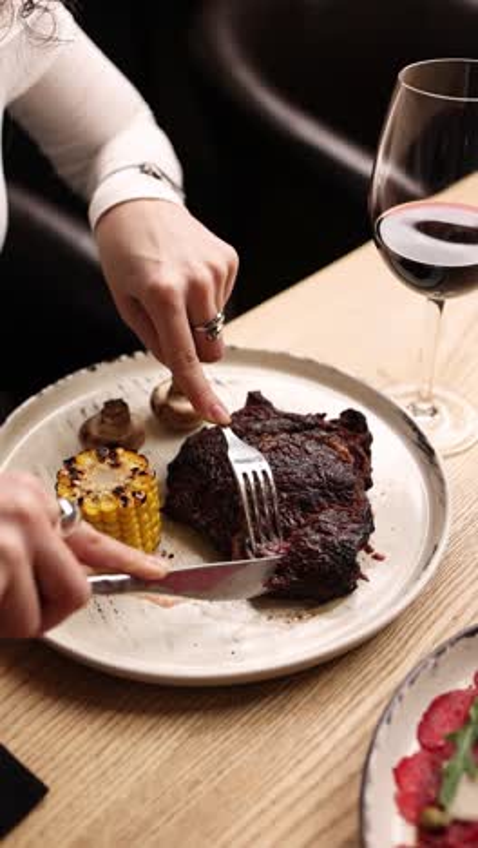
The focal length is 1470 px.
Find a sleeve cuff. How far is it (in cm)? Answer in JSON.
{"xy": [127, 192], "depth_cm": 121.0}
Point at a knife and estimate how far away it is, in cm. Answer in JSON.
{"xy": [198, 580], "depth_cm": 95.2}
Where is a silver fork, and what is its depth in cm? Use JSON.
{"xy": [256, 491], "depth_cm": 102.1}
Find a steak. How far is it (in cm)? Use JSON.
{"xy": [301, 488], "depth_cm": 103.5}
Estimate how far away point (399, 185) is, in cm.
109.4
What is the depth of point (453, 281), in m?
1.088
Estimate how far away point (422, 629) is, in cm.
98.9
